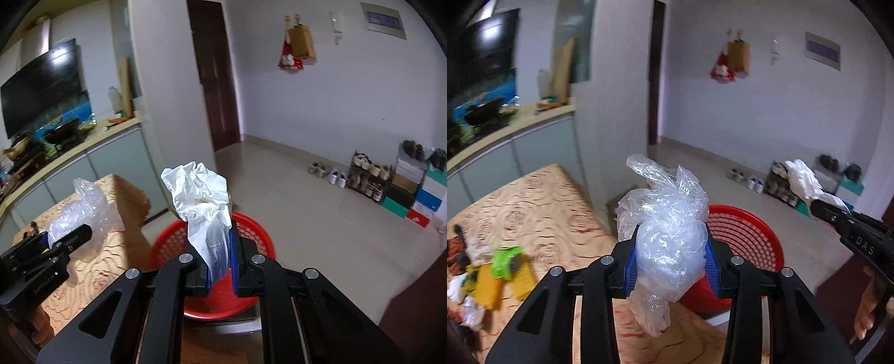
Input: distance camera pixel 258,245
Output: ~28.7 centimetres
Input: Need depth of the crumpled white tissue at 201,196 from the camera.
Output: ~11.8 centimetres
Input: For this photo, is pixel 349,287 or the red basket at 251,232 closer to the camera?
Output: the red basket at 251,232
Input: Between pixel 101,130 and pixel 249,109, which is at greater depth?
Output: pixel 249,109
Input: Who's farther from the camera here, pixel 261,75 or pixel 254,116?
Output: pixel 254,116
Input: Checking: how far is pixel 258,200 from my camera right now?
Output: ~132.9 centimetres
